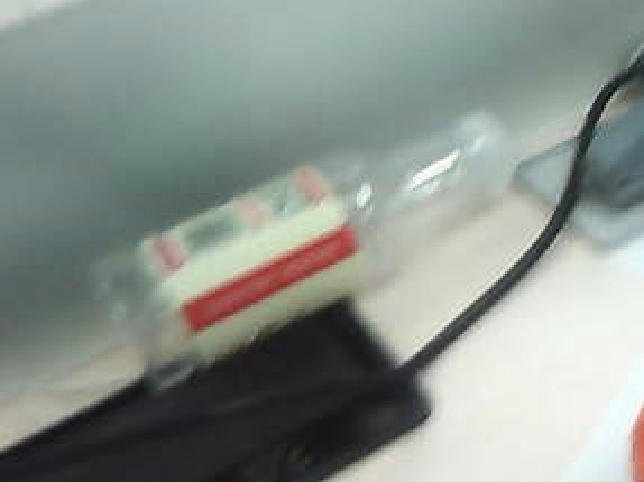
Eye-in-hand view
Looking through the camera, the spot at pixel x=144, y=113 is about 0.467 meters away.
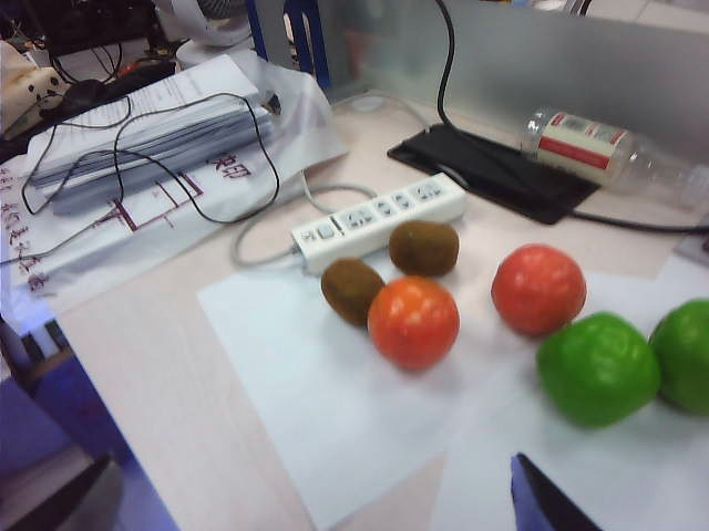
Looking through the camera, the spot at pixel x=571, y=480 is about 0.355 meters away.
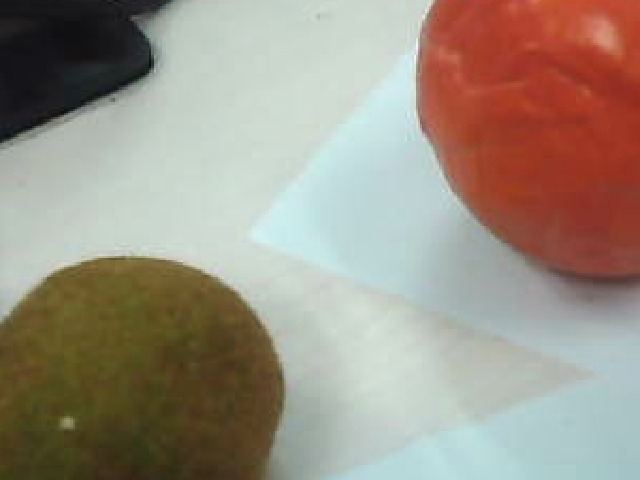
Looking through the camera, the spot at pixel x=86, y=459 is about 0.142 meters away.
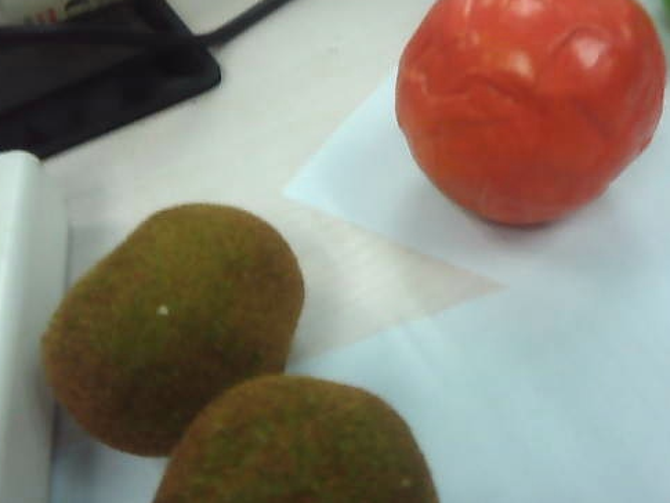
Looking through the camera, the spot at pixel x=430, y=272 is about 0.204 meters away.
